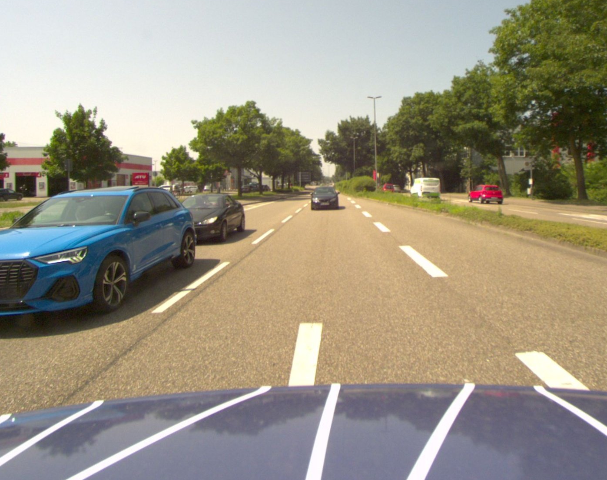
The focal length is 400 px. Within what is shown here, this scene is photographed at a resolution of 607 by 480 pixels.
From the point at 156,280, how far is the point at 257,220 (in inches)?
463

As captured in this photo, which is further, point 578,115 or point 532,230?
point 578,115

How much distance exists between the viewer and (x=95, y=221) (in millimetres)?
7150

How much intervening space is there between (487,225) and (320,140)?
66.3 metres

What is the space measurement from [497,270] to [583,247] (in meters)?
2.24

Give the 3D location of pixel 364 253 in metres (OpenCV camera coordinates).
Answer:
(1.50, 0.29, 9.47)

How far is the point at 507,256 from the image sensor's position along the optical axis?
8269 mm

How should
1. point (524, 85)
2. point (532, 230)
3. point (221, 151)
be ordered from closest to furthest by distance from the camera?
1. point (532, 230)
2. point (524, 85)
3. point (221, 151)

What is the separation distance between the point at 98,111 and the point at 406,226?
3161cm

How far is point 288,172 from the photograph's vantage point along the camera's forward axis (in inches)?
3113

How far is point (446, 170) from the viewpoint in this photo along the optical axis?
6510cm

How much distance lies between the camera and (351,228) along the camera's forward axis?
47.8 feet

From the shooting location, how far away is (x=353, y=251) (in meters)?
9.83

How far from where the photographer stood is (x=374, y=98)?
126 feet

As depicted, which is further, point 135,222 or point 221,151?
point 221,151

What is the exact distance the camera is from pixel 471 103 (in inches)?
1450

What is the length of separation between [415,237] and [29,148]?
6275 centimetres

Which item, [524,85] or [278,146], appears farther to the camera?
[278,146]

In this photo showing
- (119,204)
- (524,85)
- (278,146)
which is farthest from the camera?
(278,146)

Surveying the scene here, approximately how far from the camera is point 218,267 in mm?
8616

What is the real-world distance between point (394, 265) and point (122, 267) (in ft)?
16.0

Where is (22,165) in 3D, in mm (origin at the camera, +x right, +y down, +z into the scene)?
(-38723, -10651, 57639)

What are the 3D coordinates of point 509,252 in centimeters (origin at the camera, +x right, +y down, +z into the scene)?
(464, 28, 862)
